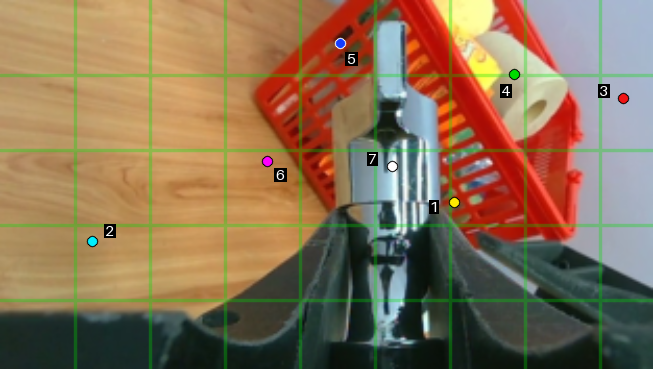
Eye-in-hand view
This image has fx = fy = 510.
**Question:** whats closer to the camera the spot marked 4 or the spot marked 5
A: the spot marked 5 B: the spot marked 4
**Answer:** A

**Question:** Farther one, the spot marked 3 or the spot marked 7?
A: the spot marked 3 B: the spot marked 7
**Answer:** A

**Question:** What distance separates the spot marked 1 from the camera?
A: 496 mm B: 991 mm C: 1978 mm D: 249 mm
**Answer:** A

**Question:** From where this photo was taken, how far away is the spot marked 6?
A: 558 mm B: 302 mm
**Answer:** A

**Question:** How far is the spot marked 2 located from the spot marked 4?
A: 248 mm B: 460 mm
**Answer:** B

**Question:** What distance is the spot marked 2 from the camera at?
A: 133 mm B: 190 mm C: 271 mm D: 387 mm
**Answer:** D

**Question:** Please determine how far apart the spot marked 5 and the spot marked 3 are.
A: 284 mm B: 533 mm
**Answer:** B

